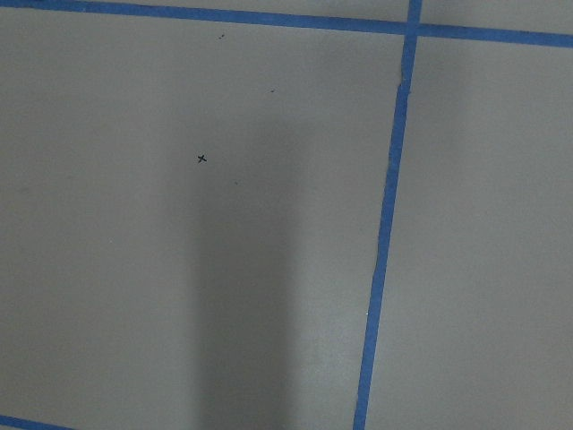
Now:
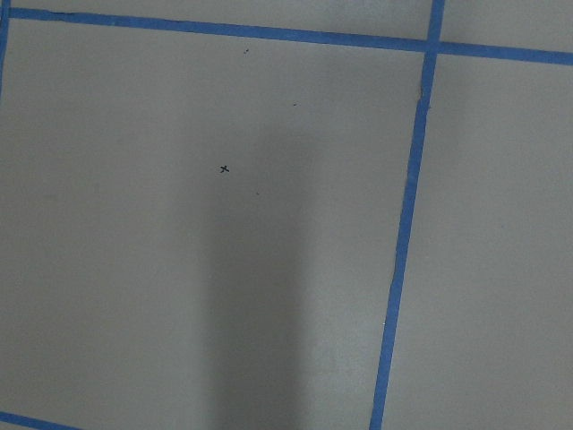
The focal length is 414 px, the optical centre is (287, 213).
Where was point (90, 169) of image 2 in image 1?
[64, 161]
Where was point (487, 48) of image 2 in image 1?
[468, 30]
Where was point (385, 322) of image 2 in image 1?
[368, 312]
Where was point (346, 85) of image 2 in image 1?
[325, 70]
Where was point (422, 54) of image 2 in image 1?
[402, 37]
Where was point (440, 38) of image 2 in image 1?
[421, 20]
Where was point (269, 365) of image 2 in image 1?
[252, 359]
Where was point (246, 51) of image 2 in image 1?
[222, 36]
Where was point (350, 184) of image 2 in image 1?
[331, 171]
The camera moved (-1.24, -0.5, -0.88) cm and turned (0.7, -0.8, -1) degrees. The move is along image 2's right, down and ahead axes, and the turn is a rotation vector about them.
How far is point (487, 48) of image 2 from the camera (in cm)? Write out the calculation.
In image 1: (468, 30)
Lens distortion: small
Corrected for the turn = (468, 30) rotated by (-0.7, 0.8, 1) degrees = (477, 38)
Shift in x = 477 − 487 = -10 px
Pixels from centre = 477 − 287 = 190 px
Depth = (focal length × move right − pixels from centre × move ahead) / shift = (414 × (-1.24) − 190 × (-0.88)) / (-10) = (-513.36 − (-167.2)) / (-10) = -346.16 / (-10) = 34.6 cm
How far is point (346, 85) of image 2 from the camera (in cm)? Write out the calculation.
In image 1: (325, 70)
Lens distortion: small
Corrected for the turn = (325, 70) rotated by (-0.7, 0.8, 1) degrees = (333, 76)
Shift in x = 333 − 346 = -13 px
Pixels from centre = 333 − 287 = 46 px
Depth = (focal length × move right − pixels from centre × move ahead) / shift = (414 × (-1.24) − 46 × (-0.88)) / (-13) = (-513.36 − (-40.48)) / (-13) = -472.88 / (-13) = 36.4 cm
